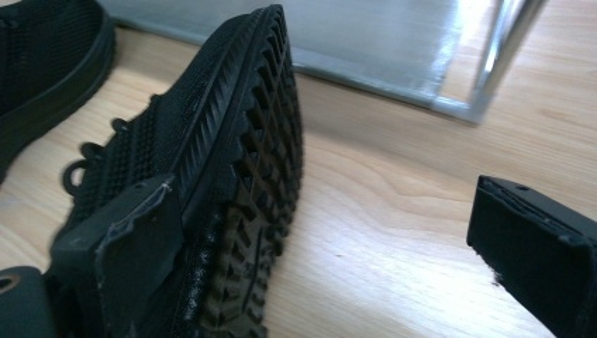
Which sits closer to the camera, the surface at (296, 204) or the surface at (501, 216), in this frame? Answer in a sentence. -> When the surface at (296, 204) and the surface at (501, 216) are compared by distance to the camera, the closer is the surface at (501, 216).
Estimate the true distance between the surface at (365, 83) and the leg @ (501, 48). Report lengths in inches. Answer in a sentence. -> A straight line from the surface at (365, 83) to the leg @ (501, 48) would be 3.7in long.
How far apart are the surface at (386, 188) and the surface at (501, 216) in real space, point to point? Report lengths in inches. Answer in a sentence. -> The distance of the surface at (386, 188) from the surface at (501, 216) is about 4.9in.
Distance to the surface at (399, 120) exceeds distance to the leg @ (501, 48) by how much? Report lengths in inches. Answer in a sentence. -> The offset in depth of the surface at (399, 120) relative to the leg @ (501, 48) is 2.0in.
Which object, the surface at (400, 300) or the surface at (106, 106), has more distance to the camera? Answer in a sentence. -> Comparing the surface at (106, 106) and the surface at (400, 300), the more distant object is the surface at (106, 106).
